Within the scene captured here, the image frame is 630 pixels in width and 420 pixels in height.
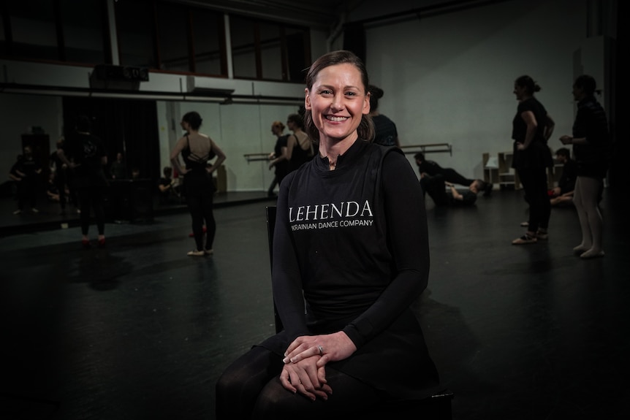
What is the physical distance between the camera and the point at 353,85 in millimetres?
1468

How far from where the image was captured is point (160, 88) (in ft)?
35.1

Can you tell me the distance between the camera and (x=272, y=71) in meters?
13.5

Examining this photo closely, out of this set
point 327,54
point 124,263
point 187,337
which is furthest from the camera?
point 124,263

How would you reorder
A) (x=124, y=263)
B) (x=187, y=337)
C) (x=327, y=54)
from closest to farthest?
(x=327, y=54) < (x=187, y=337) < (x=124, y=263)

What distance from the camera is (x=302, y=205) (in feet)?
4.75

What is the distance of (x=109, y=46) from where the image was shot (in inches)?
392

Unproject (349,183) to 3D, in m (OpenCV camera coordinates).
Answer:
(0.09, -0.07, 1.42)

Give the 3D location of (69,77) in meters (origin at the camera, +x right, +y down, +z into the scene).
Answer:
(-4.10, -2.21, 9.48)

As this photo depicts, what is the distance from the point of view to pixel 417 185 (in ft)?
4.64

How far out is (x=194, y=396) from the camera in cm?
233

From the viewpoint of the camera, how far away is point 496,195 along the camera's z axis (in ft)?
35.4

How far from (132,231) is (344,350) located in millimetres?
7349

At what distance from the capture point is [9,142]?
413 inches

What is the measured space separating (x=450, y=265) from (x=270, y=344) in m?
3.43

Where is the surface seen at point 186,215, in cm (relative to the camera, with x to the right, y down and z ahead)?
(-235, 9, 1036)

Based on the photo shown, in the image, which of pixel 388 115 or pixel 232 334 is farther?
pixel 388 115

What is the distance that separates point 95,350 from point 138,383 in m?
0.61

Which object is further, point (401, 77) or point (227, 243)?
point (401, 77)

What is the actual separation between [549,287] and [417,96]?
1039 cm

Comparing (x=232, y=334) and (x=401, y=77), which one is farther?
(x=401, y=77)

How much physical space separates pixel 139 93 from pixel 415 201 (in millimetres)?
9769

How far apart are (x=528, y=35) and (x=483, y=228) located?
7.08 meters
